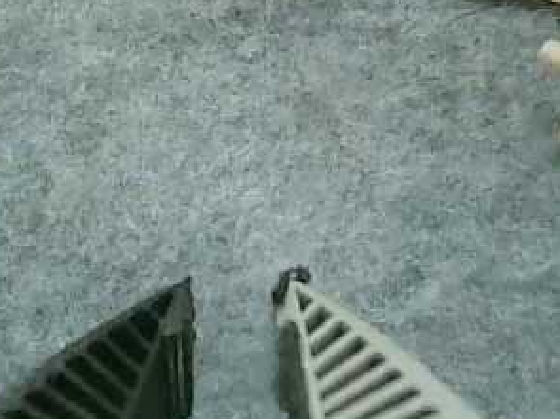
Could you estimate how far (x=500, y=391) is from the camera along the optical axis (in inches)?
6.18

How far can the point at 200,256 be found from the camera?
18.0 cm

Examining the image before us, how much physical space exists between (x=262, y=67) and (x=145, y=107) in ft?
0.095

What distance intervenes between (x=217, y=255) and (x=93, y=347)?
0.067 metres

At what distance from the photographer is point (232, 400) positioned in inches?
6.61

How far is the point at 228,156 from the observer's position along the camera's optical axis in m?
0.187

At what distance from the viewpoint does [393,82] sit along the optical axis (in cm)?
18.3

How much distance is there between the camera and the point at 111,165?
0.194 meters

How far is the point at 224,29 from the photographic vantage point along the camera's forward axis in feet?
0.652

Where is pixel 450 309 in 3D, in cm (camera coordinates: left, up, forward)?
(-3.2, -1.9, 16.4)

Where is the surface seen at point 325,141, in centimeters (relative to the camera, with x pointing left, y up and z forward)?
(-1.0, 1.5, 18.2)

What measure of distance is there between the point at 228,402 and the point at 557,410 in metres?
0.059

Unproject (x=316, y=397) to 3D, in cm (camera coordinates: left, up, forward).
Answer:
(-0.4, -2.3, 10.8)

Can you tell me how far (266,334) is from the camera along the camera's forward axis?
6.72 inches

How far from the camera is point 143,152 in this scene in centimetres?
19.3

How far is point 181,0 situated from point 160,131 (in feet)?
0.115

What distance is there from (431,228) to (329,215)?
0.068ft

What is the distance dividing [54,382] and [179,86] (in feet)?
0.340
